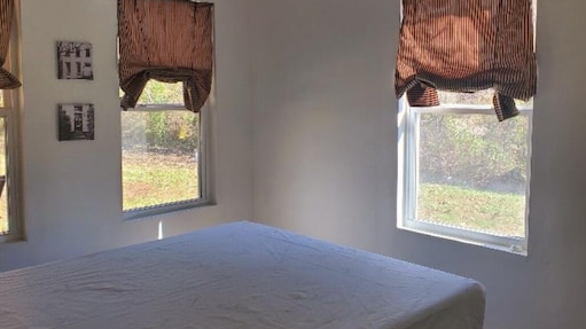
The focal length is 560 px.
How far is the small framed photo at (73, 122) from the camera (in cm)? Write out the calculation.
Edges: (75, 103), (75, 140)
Actual span ~ 23.3 cm
Span in pixels = 140 - 103 = 37 px
Distance from the camera = focal length * actual span / span in pixels = 560 * 23.3 / 37 = 352.6 cm
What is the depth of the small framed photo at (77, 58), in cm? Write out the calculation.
Edges: (74, 41), (74, 79)
Actual span ~ 23.9 cm
Span in pixels = 79 - 41 = 38 px
Distance from the camera = focal length * actual span / span in pixels = 560 * 23.9 / 38 = 352.2 cm
